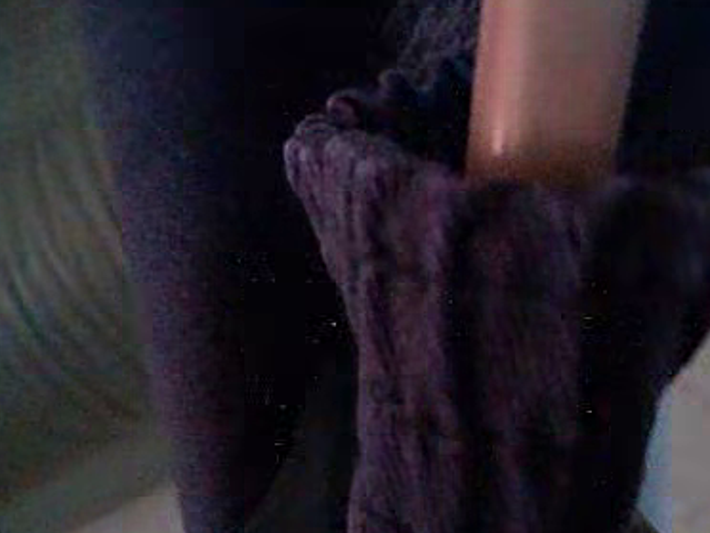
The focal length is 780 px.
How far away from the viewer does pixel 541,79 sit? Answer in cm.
It's roughly 5.8cm from the lens.
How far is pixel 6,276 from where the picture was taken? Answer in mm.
Roughly 497mm from the viewpoint.
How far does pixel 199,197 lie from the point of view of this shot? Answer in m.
0.090m.
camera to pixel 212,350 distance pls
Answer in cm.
Roughly 8.5cm.
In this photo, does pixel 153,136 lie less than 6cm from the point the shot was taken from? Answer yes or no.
no
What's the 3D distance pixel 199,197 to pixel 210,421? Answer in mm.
approx 25mm
